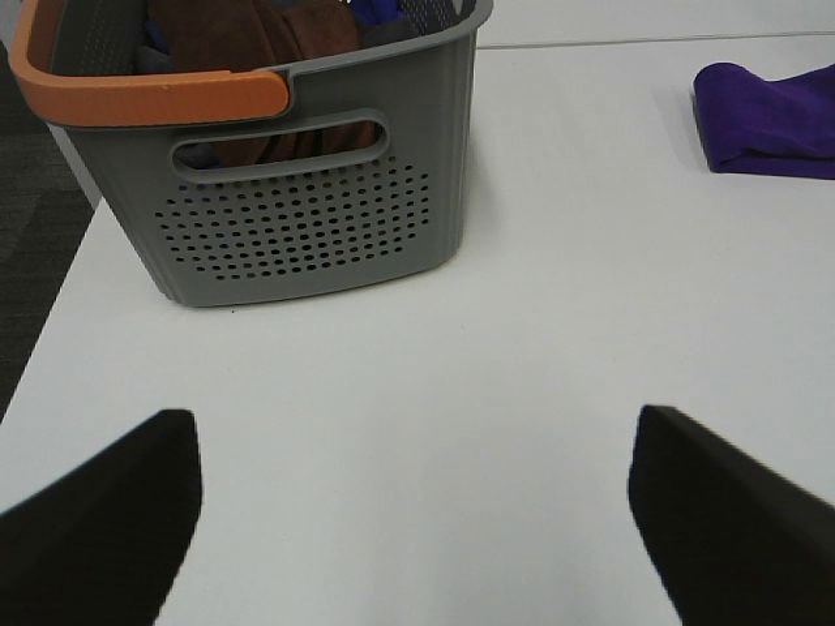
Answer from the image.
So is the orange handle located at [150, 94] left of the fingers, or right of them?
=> left
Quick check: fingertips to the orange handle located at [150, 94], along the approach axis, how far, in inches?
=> 8.4
